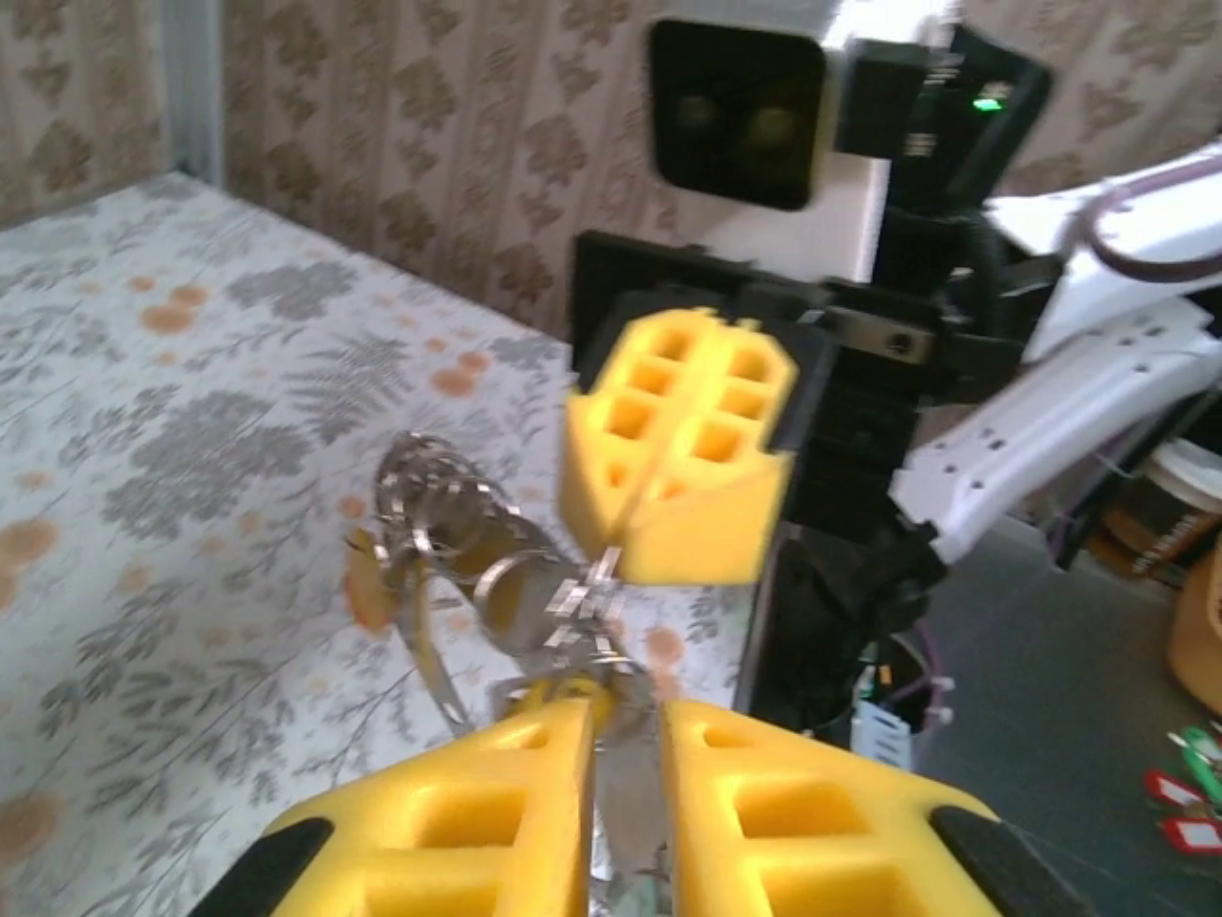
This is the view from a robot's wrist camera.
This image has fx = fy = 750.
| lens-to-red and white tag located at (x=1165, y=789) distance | 56.1 centimeters |
